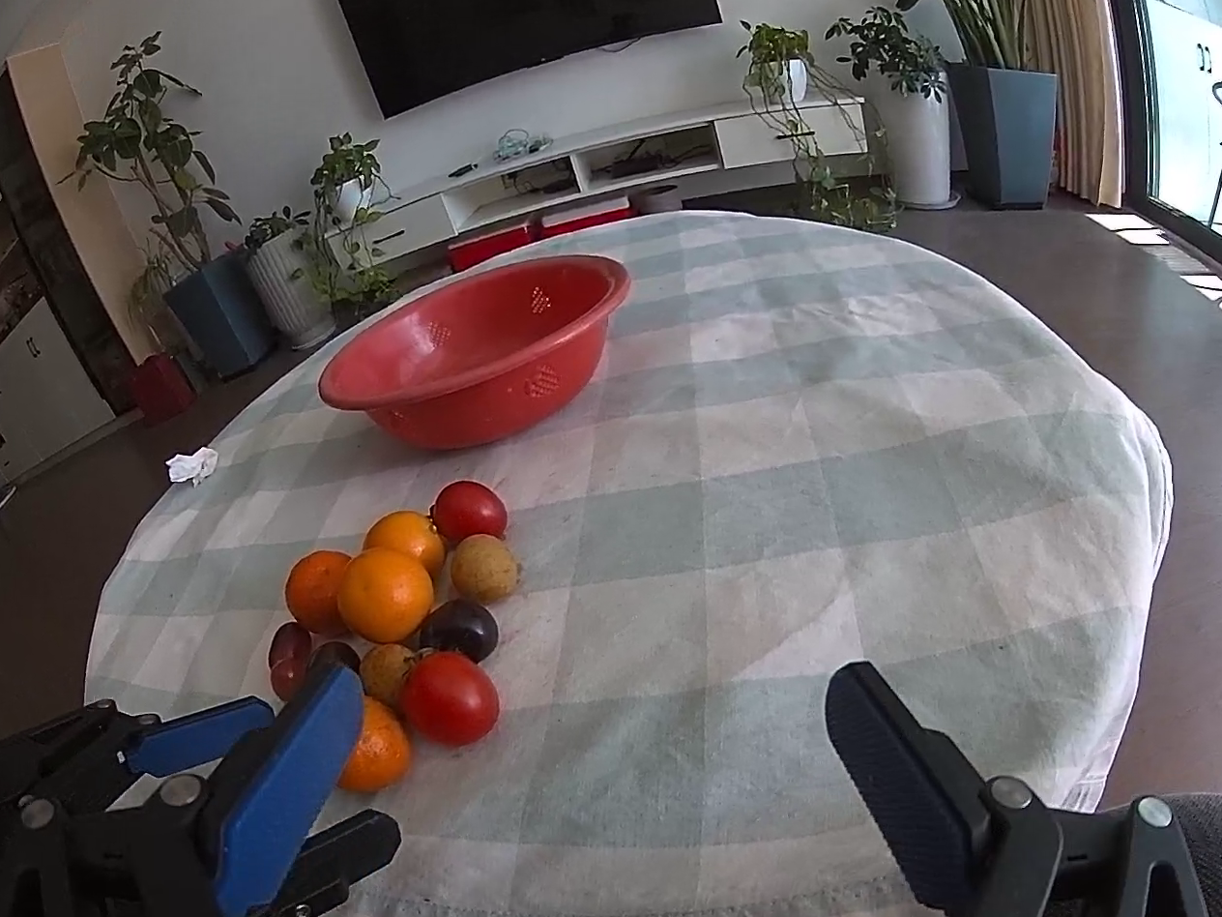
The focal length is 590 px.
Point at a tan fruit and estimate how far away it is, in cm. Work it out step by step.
Pixel: (483, 570)
Endpoints: (450, 569), (519, 569)
Size in the image = 519 - 450 = 69 px
Physical size ≈ 2.8 cm
Distance from the camera = focal length * physical size / size in the image = 590 * 2.8 / 69 = 23.9 cm
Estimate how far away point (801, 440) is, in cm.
26.1
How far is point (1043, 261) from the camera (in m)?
1.266
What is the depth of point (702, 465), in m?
0.269
